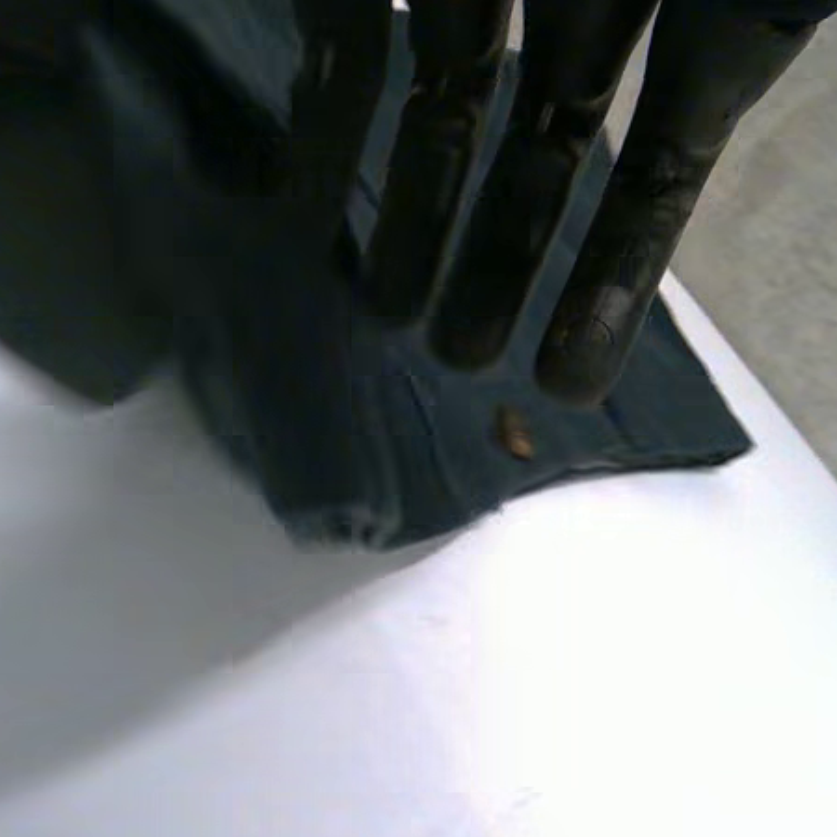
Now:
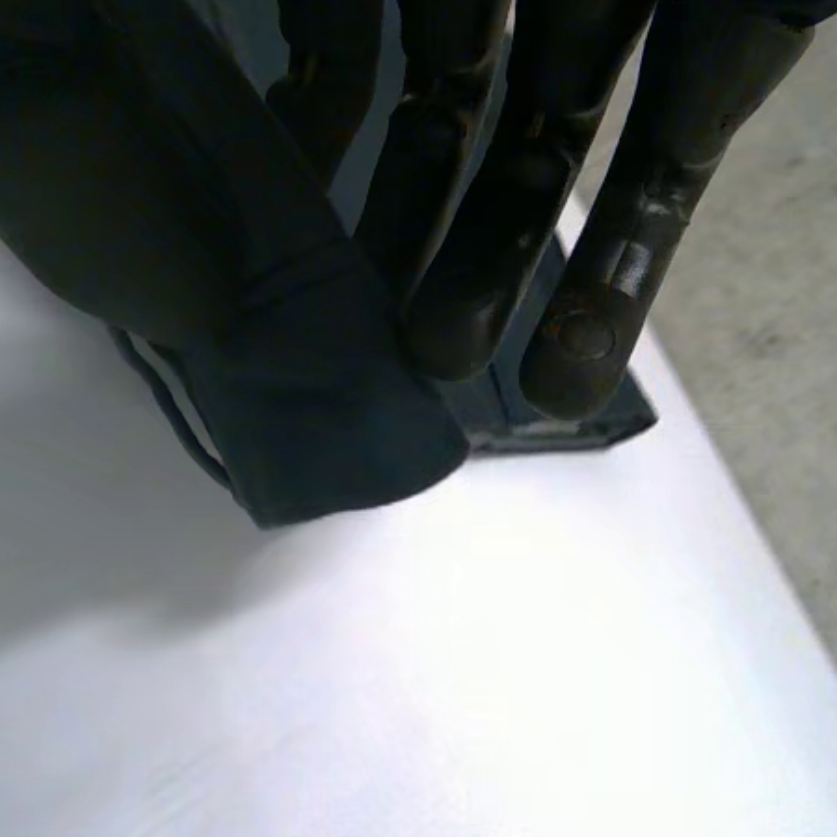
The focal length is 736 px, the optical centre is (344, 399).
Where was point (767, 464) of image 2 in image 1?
out of view
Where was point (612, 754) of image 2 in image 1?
[821, 810]
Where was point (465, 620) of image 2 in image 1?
[651, 672]
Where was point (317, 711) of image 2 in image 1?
[538, 770]
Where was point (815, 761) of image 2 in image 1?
out of view
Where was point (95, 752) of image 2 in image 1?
[356, 816]
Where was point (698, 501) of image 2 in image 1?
out of view
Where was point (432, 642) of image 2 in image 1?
[626, 696]
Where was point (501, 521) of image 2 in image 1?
[660, 572]
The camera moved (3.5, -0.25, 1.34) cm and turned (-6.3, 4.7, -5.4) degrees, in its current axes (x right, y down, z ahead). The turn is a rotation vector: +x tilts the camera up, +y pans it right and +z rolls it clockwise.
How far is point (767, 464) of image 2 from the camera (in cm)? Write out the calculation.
Same point in image 1: out of view, so can't triangulate
Estimated depth ≈ 58.5 cm
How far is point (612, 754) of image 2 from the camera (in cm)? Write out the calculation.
Same point in image 1: (821, 810)
Lens distortion: small
Without the rotation = (821, 810) rotated by (6.3, -4.7, 5.4) degrees = (685, 730)
Parallax in x = 685 - 612 = 73 px
Pixels from centre = 685 - 344 = 341 px
Depth = (focal length × move right - pixels from centre × move ahead) / parallax = (736 × 3.5 - 341 × 1.34) / 73 = (2576 - 456.94) / 73 = 2119.06 / 73 = 29.0 cm
